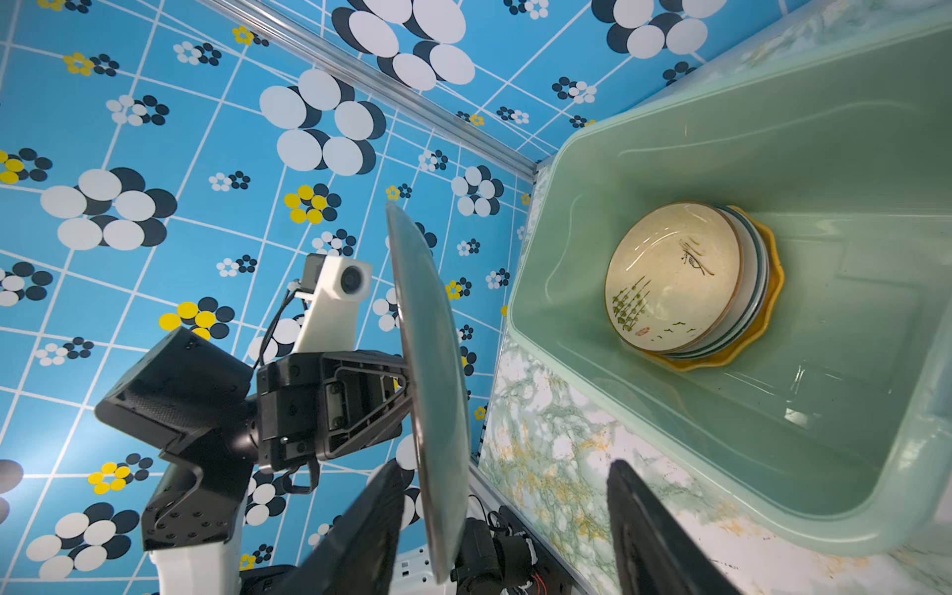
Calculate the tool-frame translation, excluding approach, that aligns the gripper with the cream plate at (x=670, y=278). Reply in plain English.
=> Move the gripper 0.215 metres right and 0.084 metres down.
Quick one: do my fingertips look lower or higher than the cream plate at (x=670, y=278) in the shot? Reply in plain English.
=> In the shot, the fingertips appear lower than the cream plate at (x=670, y=278).
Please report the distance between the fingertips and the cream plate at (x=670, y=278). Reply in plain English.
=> About 0.391 metres straight-line.
